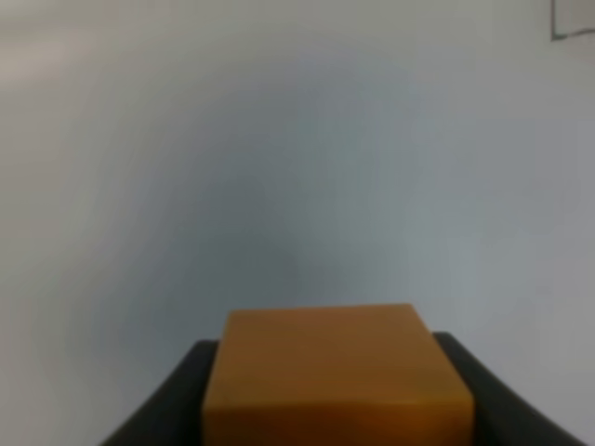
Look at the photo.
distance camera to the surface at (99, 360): 25.8 centimeters
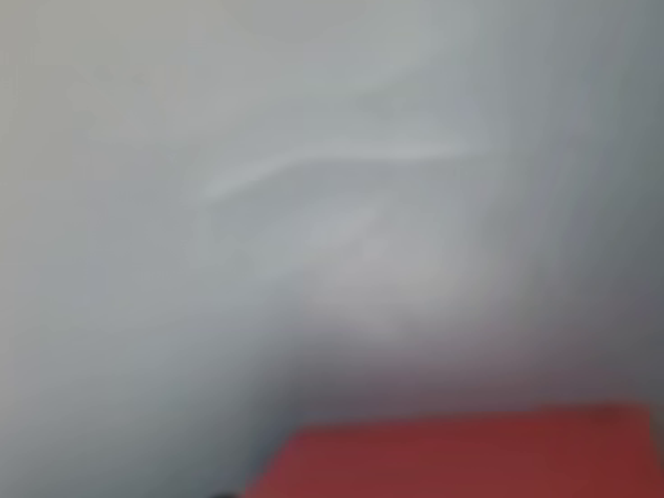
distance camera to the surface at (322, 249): 12.9 centimeters
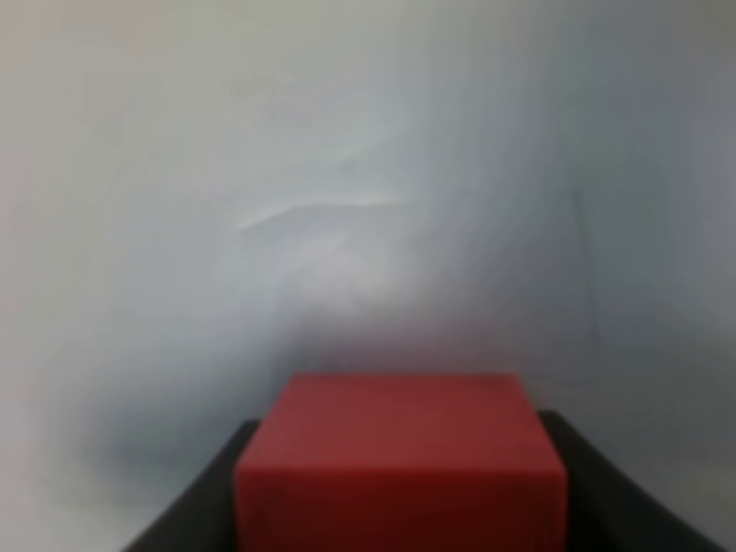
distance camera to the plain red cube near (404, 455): 10.3 centimeters
